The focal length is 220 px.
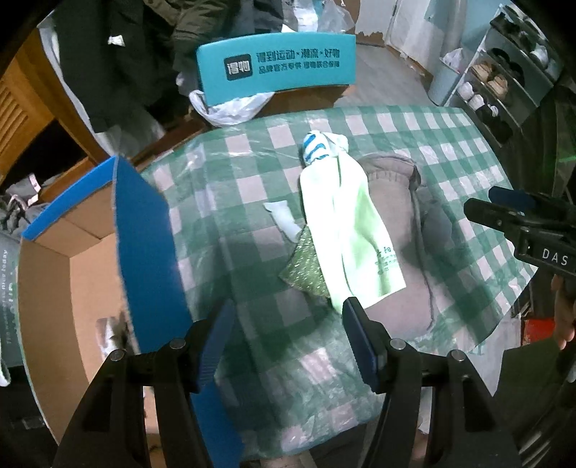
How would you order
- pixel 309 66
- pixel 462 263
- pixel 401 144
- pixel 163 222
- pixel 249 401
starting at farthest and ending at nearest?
pixel 309 66 > pixel 401 144 > pixel 462 263 > pixel 163 222 > pixel 249 401

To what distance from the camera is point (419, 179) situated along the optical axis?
20.9 cm

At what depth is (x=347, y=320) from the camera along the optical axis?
0.099 meters

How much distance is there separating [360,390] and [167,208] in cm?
30.1

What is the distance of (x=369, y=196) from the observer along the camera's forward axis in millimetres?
214

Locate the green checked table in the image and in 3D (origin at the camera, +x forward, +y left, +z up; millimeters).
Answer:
(414, 122), at (301, -227, 212)

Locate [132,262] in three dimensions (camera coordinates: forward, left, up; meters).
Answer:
(0.129, 0.109, -0.014)

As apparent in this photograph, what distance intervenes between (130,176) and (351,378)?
0.957 ft

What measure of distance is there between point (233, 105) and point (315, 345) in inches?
16.95

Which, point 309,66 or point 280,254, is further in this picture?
point 309,66

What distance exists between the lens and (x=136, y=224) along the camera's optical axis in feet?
0.496

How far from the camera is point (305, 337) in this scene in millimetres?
204

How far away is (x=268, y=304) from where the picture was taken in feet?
0.688

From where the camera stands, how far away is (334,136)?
0.236 meters

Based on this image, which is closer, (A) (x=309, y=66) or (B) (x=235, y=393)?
(B) (x=235, y=393)

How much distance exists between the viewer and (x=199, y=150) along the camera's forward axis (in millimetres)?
253

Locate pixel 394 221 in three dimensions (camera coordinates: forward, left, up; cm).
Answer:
(20.7, -11.0, 2.1)

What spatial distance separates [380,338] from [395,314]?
14.8cm
